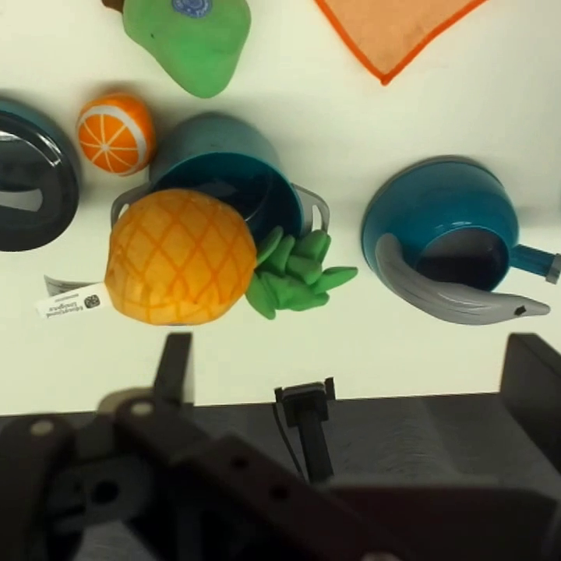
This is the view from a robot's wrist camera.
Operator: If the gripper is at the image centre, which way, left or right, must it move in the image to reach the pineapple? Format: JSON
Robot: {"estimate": "left"}
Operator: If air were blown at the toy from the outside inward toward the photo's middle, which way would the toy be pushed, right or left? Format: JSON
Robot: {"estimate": "right"}
